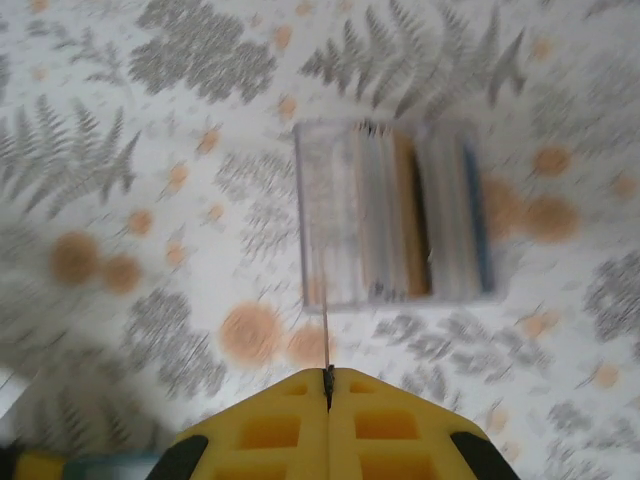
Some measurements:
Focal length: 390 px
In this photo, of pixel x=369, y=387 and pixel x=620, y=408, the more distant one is pixel x=620, y=408.
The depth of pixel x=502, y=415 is 23.3 centimeters.
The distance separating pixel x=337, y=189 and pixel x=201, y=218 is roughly 12.1 centimeters.
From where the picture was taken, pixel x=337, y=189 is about 20.4 centimeters away.
